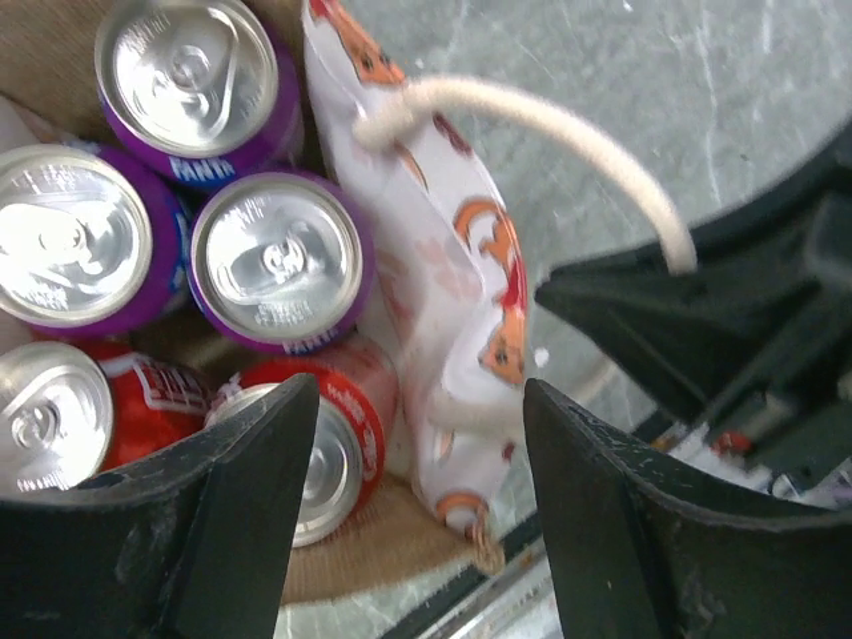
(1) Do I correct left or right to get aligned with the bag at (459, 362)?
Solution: right
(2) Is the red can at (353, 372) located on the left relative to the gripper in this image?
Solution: yes
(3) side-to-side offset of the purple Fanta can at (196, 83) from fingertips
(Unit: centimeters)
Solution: left 7.3 centimeters
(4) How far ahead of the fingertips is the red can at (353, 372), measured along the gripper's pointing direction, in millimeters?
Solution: 24 millimeters
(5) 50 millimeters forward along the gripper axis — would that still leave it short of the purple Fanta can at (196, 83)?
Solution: yes
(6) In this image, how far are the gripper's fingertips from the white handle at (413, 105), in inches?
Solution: 3.2 inches
